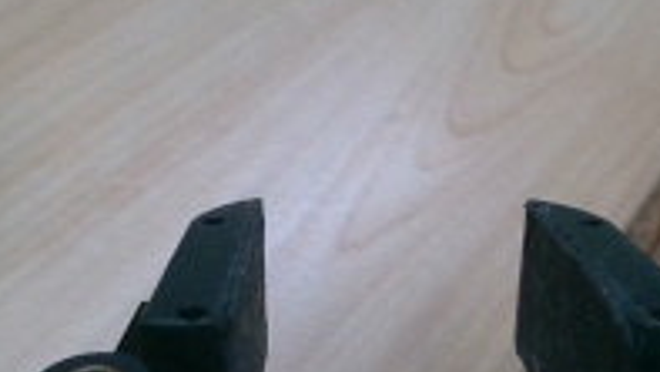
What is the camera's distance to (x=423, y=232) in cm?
16.8

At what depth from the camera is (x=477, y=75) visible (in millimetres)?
201

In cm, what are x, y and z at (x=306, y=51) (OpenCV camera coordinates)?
(-0.7, -3.7, 20.5)

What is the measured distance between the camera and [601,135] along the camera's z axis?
0.621ft

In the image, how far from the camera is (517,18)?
21.7 centimetres

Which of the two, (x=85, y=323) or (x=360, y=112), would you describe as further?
(x=360, y=112)

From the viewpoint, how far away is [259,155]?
18.1 cm

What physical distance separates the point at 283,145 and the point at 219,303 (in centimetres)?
10.9

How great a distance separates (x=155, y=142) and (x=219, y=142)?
1.6cm

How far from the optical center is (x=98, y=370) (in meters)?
0.070

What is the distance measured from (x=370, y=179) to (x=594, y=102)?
0.068 meters

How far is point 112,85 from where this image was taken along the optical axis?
0.638 feet

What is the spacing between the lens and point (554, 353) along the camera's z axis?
0.299 ft

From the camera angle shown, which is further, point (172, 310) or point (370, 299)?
point (370, 299)

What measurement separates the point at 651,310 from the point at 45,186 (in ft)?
0.467

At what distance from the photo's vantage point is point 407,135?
0.612 ft

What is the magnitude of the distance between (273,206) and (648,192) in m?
0.091

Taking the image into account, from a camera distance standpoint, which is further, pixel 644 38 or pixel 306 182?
pixel 644 38

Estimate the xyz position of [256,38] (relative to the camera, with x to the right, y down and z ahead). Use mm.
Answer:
(-21, -42, 208)

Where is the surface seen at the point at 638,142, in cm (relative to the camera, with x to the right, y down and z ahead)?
(7.9, -1.1, 18.8)

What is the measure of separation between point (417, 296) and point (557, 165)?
0.176ft

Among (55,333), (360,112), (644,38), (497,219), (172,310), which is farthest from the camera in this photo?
(644,38)

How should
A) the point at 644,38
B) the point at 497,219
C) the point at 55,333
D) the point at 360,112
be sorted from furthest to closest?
the point at 644,38 > the point at 360,112 > the point at 497,219 > the point at 55,333
